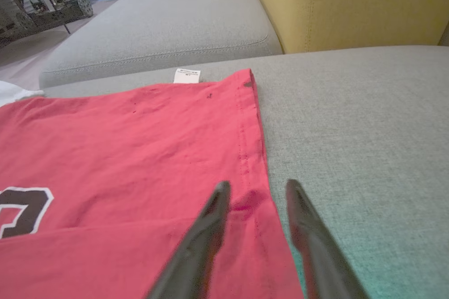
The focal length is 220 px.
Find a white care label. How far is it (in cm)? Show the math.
Location: (187, 76)
Edges: (175, 75), (199, 76)
Size in pixels = sqrt((199 - 175)**2 + (76 - 75)**2) = 24 px
Actual size ~ 2.8 cm
Distance from the camera = focal length * actual size / size in pixels = 220 * 2.8 / 24 = 25.7 cm
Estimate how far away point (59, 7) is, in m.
1.974
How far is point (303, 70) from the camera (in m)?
0.256
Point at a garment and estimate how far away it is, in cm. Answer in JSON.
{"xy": [113, 161], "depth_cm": 15.8}
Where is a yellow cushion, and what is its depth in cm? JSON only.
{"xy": [324, 19], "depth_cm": 37.6}
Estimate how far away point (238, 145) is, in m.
0.160
